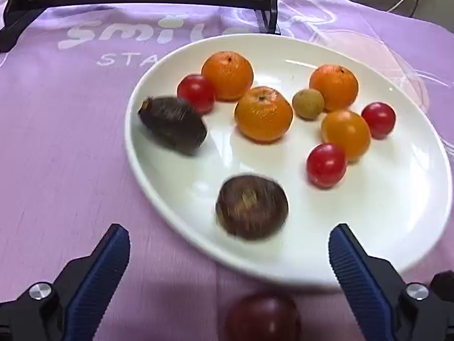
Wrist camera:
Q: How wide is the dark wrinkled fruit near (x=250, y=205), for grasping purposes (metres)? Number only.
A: 0.041
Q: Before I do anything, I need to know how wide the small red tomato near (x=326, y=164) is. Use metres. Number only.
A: 0.027
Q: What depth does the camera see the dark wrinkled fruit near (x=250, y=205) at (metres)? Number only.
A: 0.170
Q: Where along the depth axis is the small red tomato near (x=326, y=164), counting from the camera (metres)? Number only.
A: 0.201
